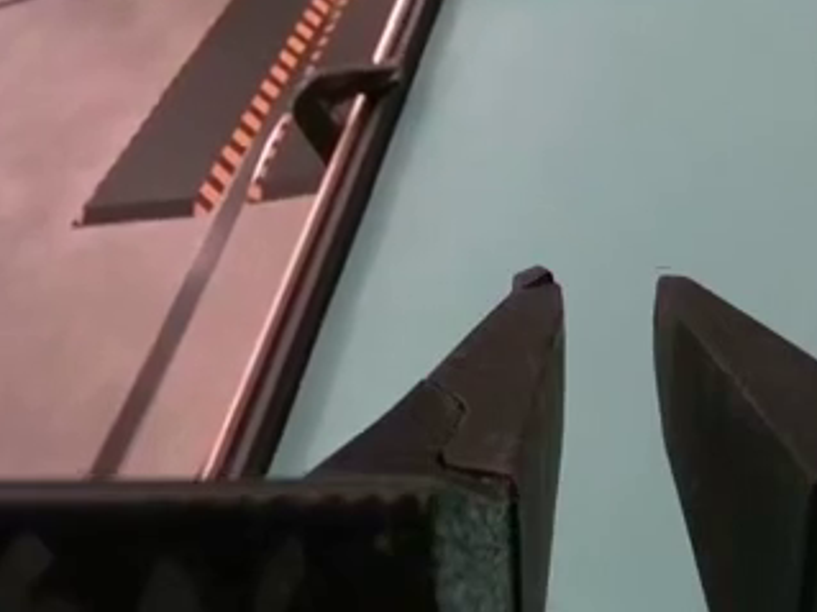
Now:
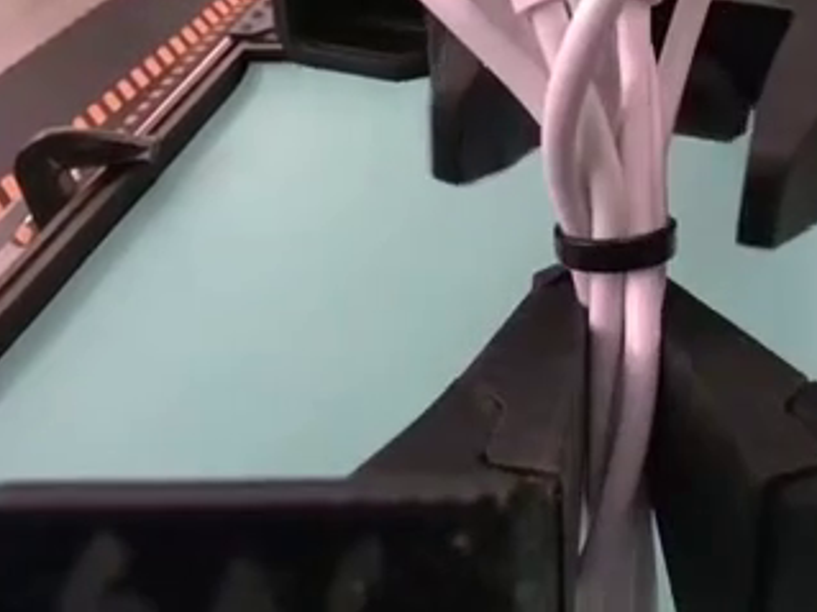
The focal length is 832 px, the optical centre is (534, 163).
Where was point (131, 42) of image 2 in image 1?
[288, 1]
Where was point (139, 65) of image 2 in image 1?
[300, 20]
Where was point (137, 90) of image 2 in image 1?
[305, 43]
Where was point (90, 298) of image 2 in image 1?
[391, 206]
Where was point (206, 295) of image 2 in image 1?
[485, 182]
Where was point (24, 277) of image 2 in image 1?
[337, 200]
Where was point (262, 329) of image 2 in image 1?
[544, 197]
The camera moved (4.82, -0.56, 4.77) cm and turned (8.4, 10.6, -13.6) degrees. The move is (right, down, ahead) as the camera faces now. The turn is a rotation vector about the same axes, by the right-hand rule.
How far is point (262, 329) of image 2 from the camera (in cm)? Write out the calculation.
Match in image 1: (544, 197)
Lens distortion: small
Without the rotation = (544, 197) rotated by (-8.4, -10.6, 13.6) degrees = (365, 304)
Parallax in x = 365 - 262 = 103 px
Pixels from centre = 365 - 534 = -169 px
Depth = (focal length × move right - pixels from centre × move ahead) / parallax = (832 × 4.82 - (-169) × 4.77) / 103 = (4010.24 - (-806.13)) / 103 = 4816.37 / 103 = 46.8 cm
